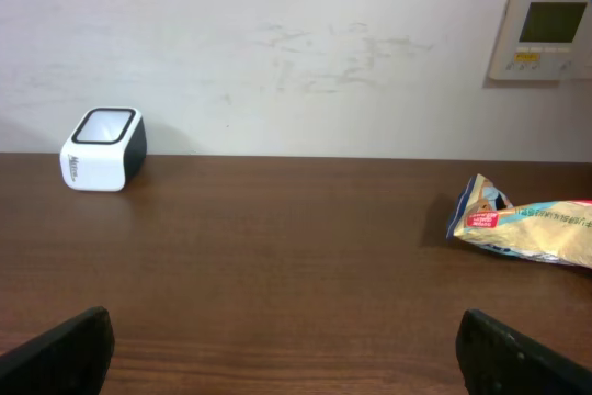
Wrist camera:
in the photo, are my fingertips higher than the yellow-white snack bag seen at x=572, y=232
no
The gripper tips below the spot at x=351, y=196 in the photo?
yes
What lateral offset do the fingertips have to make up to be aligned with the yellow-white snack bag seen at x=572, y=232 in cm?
28.8 to the right
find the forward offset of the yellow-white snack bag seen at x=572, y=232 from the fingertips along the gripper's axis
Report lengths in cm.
23.6
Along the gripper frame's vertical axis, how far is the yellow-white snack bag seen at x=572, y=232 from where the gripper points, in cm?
10.8 down
